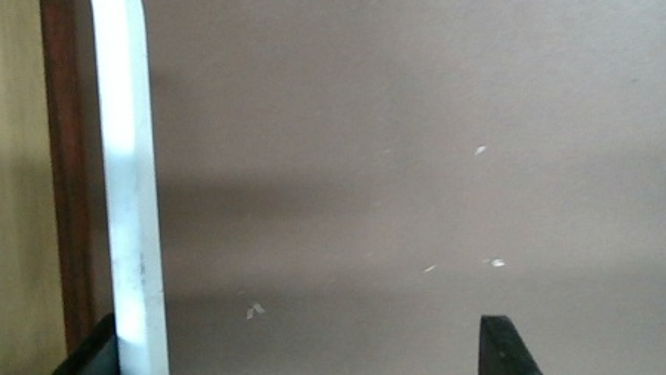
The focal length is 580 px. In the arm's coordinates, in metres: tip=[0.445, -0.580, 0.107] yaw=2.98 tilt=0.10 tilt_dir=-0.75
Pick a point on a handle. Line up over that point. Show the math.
Handle: pixel (135, 212)
Where the gripper would land: (346, 249)
Error right in the picture ≈ -0.032 m
Error up in the picture ≈ 0.045 m
Picture right, in the arm's axes = (cos(yaw), sin(yaw)) = (cos(2.98), sin(2.98)) = (-0.987, 0.161)
Picture up, in the arm's axes = (-sin(yaw), cos(yaw)) = (-0.161, -0.987)
Move = error right × picture right + error up × picture up = -0.032 × (-0.987, 0.161) + 0.045 × (-0.161, -0.987) = (0.024, -0.050) m
New position = tip + move = (0.445, -0.580) + (0.024, -0.050) = (0.469, -0.630) m
Length of the move = √(0.024² + (-0.050)²) = 0.055 m
Already lined up (within 0.02 m)? 0.055 ≥ 0.02, so no
